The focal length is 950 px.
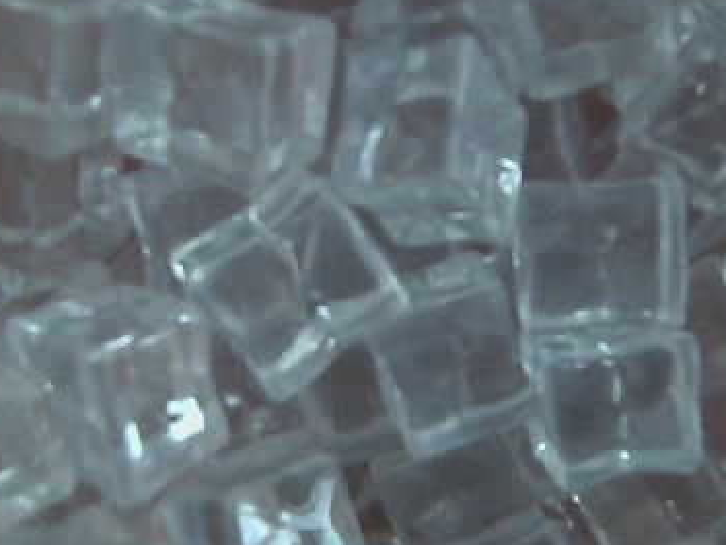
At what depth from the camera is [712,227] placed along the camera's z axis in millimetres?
142

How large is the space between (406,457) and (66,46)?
0.076 metres

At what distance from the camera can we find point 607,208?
0.451ft

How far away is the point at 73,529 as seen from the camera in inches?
5.51

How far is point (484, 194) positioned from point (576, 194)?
14 millimetres

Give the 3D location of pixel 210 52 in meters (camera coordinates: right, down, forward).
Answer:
(-0.020, -0.029, 0.131)

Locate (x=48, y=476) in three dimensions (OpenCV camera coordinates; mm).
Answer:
(-44, 28, 135)

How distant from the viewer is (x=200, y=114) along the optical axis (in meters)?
0.132

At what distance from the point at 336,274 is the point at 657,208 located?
4.8 centimetres

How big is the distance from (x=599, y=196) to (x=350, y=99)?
0.038 m

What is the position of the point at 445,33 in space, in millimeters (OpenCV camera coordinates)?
(11, -33, 133)

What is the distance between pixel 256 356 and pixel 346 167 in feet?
0.098

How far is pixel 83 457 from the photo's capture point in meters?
0.135

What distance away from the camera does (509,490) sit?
0.149 metres

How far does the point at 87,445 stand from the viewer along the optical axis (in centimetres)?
13.4

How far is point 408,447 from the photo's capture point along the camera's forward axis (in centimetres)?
14.4

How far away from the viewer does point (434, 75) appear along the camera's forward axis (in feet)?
0.435
